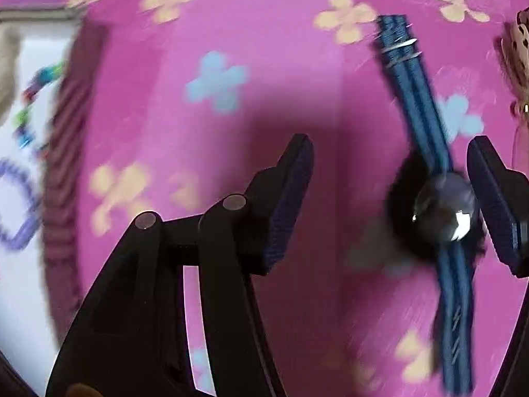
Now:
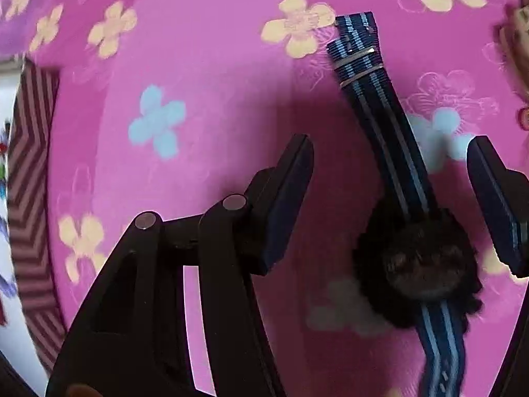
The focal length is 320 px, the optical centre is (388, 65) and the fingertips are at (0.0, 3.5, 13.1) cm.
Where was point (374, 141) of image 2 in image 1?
[409, 110]
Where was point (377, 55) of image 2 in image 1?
[413, 47]
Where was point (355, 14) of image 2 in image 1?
[394, 15]
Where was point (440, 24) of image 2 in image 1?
[454, 31]
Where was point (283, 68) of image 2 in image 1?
[334, 50]
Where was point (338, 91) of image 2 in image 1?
[380, 72]
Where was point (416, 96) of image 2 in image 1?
[436, 82]
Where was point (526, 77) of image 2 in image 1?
[519, 77]
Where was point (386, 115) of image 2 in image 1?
[419, 93]
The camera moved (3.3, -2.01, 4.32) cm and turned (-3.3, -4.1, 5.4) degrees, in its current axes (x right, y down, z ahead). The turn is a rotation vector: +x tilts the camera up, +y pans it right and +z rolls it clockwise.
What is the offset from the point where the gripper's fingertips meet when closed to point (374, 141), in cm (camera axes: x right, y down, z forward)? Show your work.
In image 1: (409, 110)
Lens distortion: small
With the camera's turn undone = (409, 110) rotated by (3.3, 4.1, -5.4) degrees = (435, 88)
Shift in x = 435 - 374 = 61 px
Pixels from centre = 435 - 388 = 47 px
Depth = (focal length * move right - pixels from centre * move ahead) / shift = (320 * 3.3 - 47 * 4.32) / 61 = (1056 - 203.04) / 61 = 852.96 / 61 = 14.0 cm
Right of the camera = (x - centre x) * depth / focal length = (374 - 388) * 14.0 / 320 = -0.6 cm
Down from the camera = (y - centre y) * depth / focal length = (141 - 65) * 14.0 / 320 = 3.3 cm
Offset = (right, down, depth) - fingertips = (-0.6, 3.3, 14.0) - (0.0, 3.5, 13.1) = (-0.6, -0.2, 0.9) cm
Between the fingers? maybe
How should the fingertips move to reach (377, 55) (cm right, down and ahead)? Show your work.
In image 1: (413, 47)
Lens distortion: small
With the camera's turn undone = (413, 47) rotated by (3.3, 4.1, -5.4) degrees = (434, 25)
Shift in x = 434 - 377 = 57 px
Pixels from centre = 434 - 388 = 46 px
Depth = (focal length * move right - pixels from centre * move ahead) / shift = (320 * 3.3 - 46 * 4.32) / 57 = (1056 - 198.72) / 57 = 857.28 / 57 = 15.0 cm
Right of the camera = (x - centre x) * depth / focal length = (377 - 388) * 15.0 / 320 = -0.5 cm
Down from the camera = (y - centre y) * depth / focal length = (55 - 65) * 15.0 / 320 = -0.5 cm
Offset = (right, down, depth) - fingertips = (-0.5, -0.5, 15.0) - (0.0, 3.5, 13.1) = (-0.5, -4.0, 1.9) cm
Between the fingers? no
